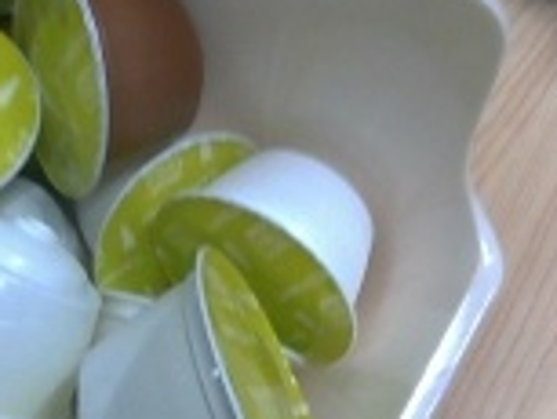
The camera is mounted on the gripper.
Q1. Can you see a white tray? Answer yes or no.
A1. Yes.

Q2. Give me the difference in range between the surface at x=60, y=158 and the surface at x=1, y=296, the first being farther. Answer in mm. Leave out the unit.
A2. 27

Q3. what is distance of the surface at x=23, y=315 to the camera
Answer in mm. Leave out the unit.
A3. 145

